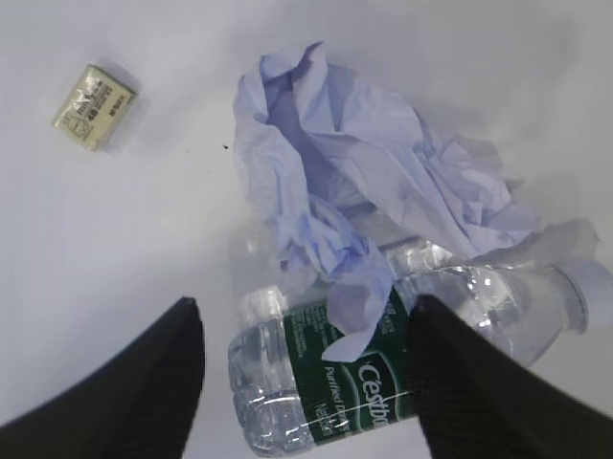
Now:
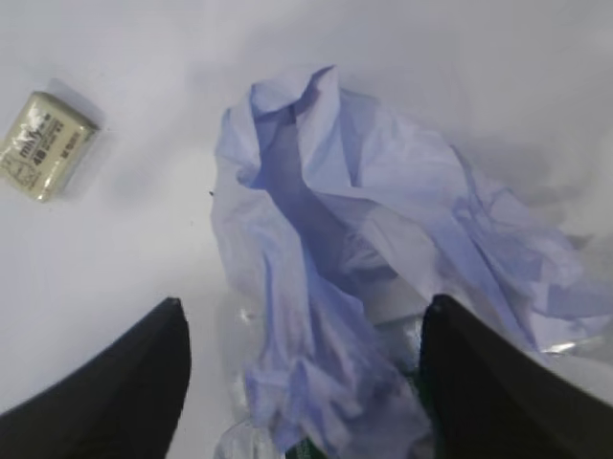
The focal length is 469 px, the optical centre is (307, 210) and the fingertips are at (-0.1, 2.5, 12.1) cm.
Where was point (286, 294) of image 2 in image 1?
[291, 190]
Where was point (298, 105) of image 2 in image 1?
[295, 73]
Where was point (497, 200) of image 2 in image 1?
[447, 148]
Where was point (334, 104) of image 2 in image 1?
[323, 70]
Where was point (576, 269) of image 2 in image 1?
[506, 197]
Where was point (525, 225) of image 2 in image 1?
[468, 162]
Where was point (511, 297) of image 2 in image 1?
[457, 210]
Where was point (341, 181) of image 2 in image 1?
[328, 128]
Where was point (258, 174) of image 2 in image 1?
[267, 120]
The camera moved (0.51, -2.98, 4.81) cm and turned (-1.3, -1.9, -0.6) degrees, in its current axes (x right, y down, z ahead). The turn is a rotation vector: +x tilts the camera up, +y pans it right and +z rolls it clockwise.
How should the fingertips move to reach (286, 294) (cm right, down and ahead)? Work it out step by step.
Match in image 1: (291, 190)
Lens distortion: small
Without the rotation = (291, 190) rotated by (1.3, 1.9, 0.6) degrees = (307, 179)
Parallax in y = 179 - 294 = -115 px
Pixels from centre = 179 - 210 = -31 px
Depth = (focal length * move down - pixels from centre * move ahead) / parallax = (469 * (-2.98) - (-31) * 4.81) / (-115) = (-1397.62 - (-149.11)) / (-115) = -1248.51 / (-115) = 10.9 cm
Right of the camera = (x - centre x) * depth / focal length = (286 - 307) * 10.9 / 469 = -0.5 cm
Down from the camera = (y - centre y) * depth / focal length = (294 - 210) * 10.9 / 469 = 2.0 cm
Offset = (right, down, depth) - fingertips = (-0.5, 2.0, 10.9) - (-0.1, 2.5, 12.1) = (-0.4, -0.5, -1.2) cm
Is that point where the fingertips would close? maybe
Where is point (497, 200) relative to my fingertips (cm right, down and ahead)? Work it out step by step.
Match in image 1: (447, 148)
Lens distortion: small
Without the rotation = (447, 148) rotated by (1.3, 1.9, 0.6) degrees = (465, 138)
Parallax in y = 138 - 200 = -62 px
Pixels from centre = 138 - 210 = -72 px
Depth = (focal length * move down - pixels from centre * move ahead) / parallax = (469 * (-2.98) - (-72) * 4.81) / (-62) = (-1397.62 - (-346.32)) / (-62) = -1051.3 / (-62) = 17.0 cm
Right of the camera = (x - centre x) * depth / focal length = (497 - 307) * 17.0 / 469 = 6.9 cm
Down from the camera = (y - centre y) * depth / focal length = (200 - 210) * 17.0 / 469 = -0.4 cm
Offset = (right, down, depth) - fingertips = (6.9, -0.4, 17.0) - (-0.1, 2.5, 12.1) = (7.0, -2.9, 4.9) cm
Is that point where the fingertips would close? no
